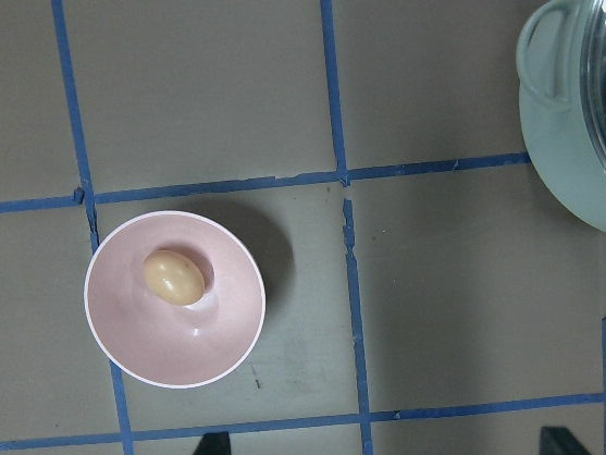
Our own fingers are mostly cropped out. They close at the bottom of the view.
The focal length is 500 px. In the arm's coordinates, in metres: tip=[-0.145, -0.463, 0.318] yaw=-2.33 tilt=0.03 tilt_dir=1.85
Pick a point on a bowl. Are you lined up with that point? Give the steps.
Bowl: pixel (209, 347)
Spot straight below the gripper: (361, 277)
Gap right in the picture ≈ -0.141 m
Gap up in the picture ≈ -0.062 m
Picture right, in the arm's axes = (cos(yaw), sin(yaw)) = (cos(-2.33), sin(-2.33)) = (-0.688, -0.725)
Picture up, in the arm's axes = (-sin(yaw), cos(yaw)) = (0.725, -0.688)
Move = gap right × picture right + gap up × picture up = -0.141 × (-0.688, -0.725) + (-0.062) × (0.725, -0.688) = (0.052, 0.145) m
Goal = tip + move = (-0.145, -0.463) + (0.052, 0.145) = (-0.093, -0.318) m
Length of the move = √(0.052² + 0.145²) = 0.154 m
Lined up (within 0.02 m)? 0.154 ≥ 0.02, so no
